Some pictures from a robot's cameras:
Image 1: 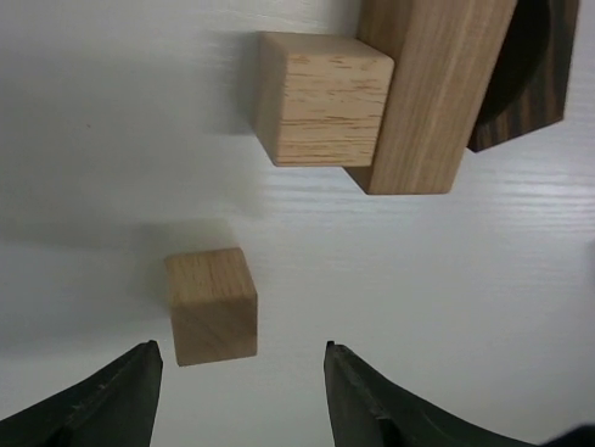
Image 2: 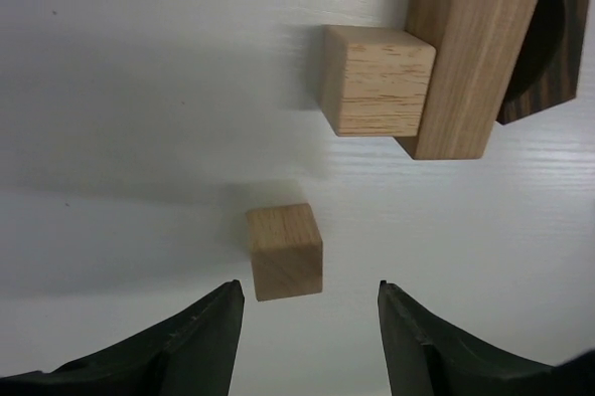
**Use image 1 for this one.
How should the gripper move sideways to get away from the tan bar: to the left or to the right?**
left

